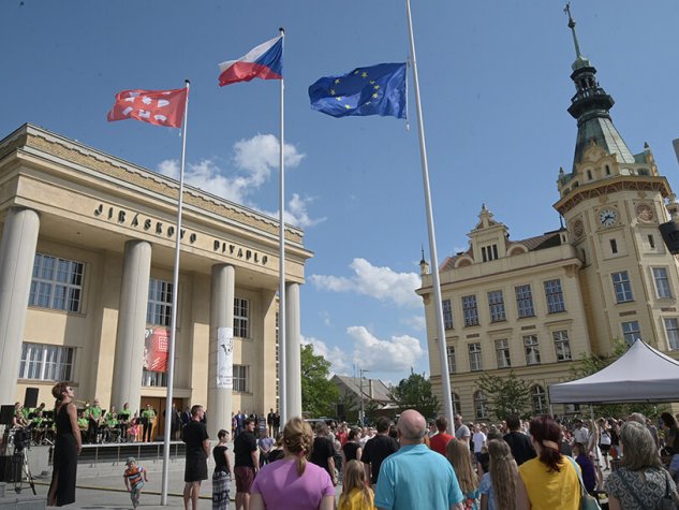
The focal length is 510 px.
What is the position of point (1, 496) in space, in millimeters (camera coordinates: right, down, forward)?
(-5654, 4041, 8662)

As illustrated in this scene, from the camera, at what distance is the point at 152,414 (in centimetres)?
2302

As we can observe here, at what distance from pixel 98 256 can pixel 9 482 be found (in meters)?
14.0

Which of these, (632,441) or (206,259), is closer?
(632,441)

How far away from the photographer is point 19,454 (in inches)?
550

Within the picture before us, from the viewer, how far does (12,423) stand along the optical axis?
1684 centimetres

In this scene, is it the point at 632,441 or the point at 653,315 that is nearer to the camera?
the point at 632,441

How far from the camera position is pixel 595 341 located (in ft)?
142

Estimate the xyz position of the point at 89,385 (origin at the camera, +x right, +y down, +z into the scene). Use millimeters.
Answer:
(-11926, 6249, 24619)

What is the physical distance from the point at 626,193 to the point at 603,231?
367 centimetres

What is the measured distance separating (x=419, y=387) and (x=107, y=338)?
5621 centimetres

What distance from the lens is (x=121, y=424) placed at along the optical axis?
21.3 m

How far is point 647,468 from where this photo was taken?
379cm

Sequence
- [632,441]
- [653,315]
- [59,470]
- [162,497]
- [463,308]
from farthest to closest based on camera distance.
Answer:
[463,308] → [653,315] → [162,497] → [59,470] → [632,441]

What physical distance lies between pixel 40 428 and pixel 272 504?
19531mm

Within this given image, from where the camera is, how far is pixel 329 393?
6841cm

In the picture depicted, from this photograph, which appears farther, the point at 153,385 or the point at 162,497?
the point at 153,385

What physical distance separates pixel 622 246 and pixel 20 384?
4302 centimetres

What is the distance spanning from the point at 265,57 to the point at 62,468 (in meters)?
10.8

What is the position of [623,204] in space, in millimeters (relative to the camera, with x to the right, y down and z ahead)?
(24079, -4268, 42775)

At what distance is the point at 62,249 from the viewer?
25577 millimetres

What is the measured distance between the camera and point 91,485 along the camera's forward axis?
52.2 ft

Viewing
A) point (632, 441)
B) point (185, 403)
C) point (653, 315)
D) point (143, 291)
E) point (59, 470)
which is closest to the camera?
point (632, 441)
